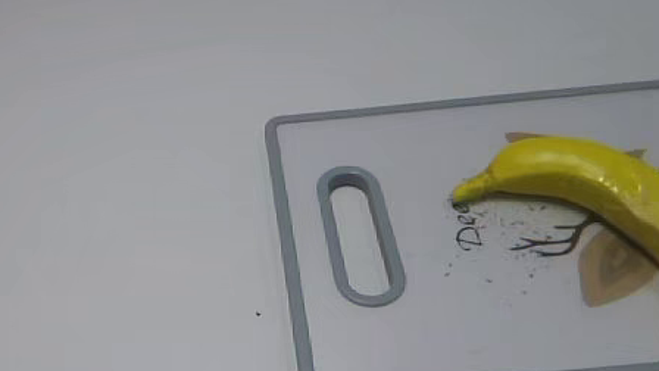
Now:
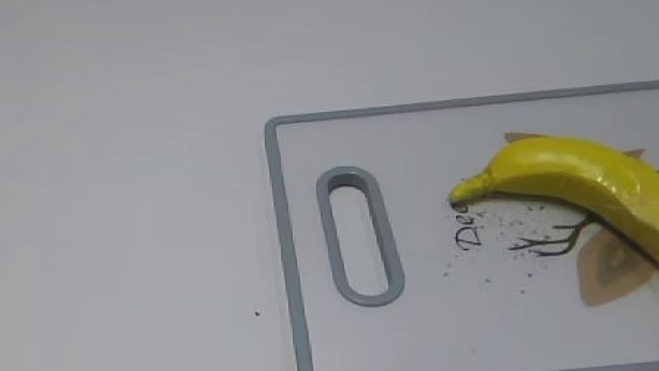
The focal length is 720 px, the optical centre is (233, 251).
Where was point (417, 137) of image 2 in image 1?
[417, 137]
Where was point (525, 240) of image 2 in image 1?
[527, 240]
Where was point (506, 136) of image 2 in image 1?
[508, 136]
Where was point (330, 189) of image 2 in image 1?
[331, 189]
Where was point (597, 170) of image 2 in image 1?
[599, 170]
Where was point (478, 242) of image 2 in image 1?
[479, 242]
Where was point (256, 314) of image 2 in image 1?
[257, 314]
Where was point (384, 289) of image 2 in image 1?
[385, 289]
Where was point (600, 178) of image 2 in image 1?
[602, 179]
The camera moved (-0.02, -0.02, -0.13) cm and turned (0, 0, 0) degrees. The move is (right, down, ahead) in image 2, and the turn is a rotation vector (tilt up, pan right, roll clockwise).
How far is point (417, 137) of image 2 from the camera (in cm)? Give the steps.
In image 1: (417, 137)
Lens distortion: small
Corrected for the turn = (417, 137) rotated by (0, 0, 0) degrees = (417, 137)
Shift in x = 417 - 417 = 0 px, too small to triangulate
Depth by eye: about 49.8 cm
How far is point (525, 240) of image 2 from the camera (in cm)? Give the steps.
In image 1: (527, 240)
Lens distortion: small
Corrected for the turn = (527, 240) rotated by (0, 0, 0) degrees = (527, 240)
Shift in x = 527 - 525 = 2 px, too small to triangulate
Depth by eye: about 43.1 cm
